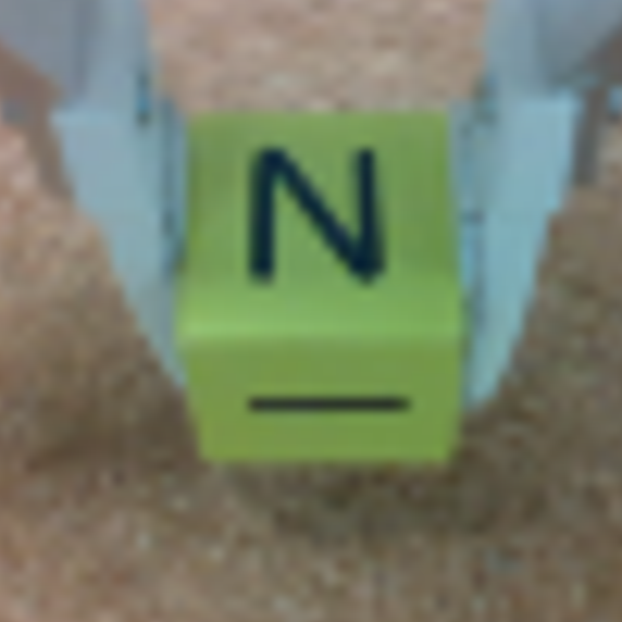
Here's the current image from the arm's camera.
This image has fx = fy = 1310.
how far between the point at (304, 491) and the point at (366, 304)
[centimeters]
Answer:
6.0 cm
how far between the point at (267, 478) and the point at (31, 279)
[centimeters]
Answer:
5.9 cm
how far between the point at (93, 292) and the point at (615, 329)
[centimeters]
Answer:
9.1 cm
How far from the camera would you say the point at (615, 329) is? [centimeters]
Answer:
21.9 cm
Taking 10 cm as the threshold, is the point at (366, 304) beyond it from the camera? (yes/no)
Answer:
yes
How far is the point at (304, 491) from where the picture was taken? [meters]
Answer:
0.210 m
